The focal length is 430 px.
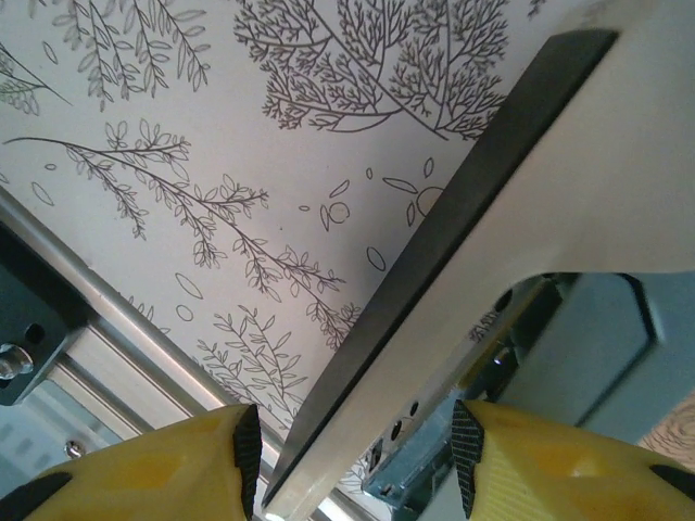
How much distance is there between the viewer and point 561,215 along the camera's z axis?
0.209ft

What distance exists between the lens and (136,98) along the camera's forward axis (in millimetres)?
116

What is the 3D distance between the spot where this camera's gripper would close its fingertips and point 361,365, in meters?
0.01

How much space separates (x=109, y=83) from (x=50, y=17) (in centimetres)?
2.1

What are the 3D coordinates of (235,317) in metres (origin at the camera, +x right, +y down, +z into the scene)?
(-0.038, 0.019, 0.140)

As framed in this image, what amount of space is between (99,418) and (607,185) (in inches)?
7.88

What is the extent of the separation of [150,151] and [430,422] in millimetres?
106

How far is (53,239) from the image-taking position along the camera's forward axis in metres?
0.14

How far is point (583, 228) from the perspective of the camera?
0.06 meters

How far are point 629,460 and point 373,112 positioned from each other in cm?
8.6

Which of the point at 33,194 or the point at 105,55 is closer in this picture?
the point at 105,55

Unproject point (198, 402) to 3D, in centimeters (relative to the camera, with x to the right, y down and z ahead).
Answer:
(-5.8, 5.4, 16.1)

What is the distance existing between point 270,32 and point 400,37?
3.1 centimetres

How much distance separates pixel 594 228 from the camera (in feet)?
0.21

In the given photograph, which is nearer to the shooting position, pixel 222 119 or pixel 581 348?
pixel 581 348

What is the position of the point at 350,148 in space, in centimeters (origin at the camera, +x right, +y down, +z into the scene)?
(0.0, -2.9, 10.9)

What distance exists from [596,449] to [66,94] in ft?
0.50

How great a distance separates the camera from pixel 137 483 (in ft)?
0.21

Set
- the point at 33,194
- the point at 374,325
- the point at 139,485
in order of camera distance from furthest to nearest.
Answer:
the point at 33,194, the point at 374,325, the point at 139,485

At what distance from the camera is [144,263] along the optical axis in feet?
0.46

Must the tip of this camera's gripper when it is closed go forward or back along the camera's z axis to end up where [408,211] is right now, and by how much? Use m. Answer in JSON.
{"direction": "forward", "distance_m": 0.019}

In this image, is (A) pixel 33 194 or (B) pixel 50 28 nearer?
(B) pixel 50 28

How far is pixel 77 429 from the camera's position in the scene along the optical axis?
7.21 inches

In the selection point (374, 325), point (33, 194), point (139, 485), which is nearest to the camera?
point (139, 485)

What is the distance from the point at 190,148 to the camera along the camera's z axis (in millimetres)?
119

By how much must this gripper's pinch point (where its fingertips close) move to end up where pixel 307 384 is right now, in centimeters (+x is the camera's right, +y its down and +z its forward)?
(-1.6, 0.7, 5.1)

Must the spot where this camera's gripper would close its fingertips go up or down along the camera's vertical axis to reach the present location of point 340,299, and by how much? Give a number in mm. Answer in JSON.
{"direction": "up", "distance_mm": 24}
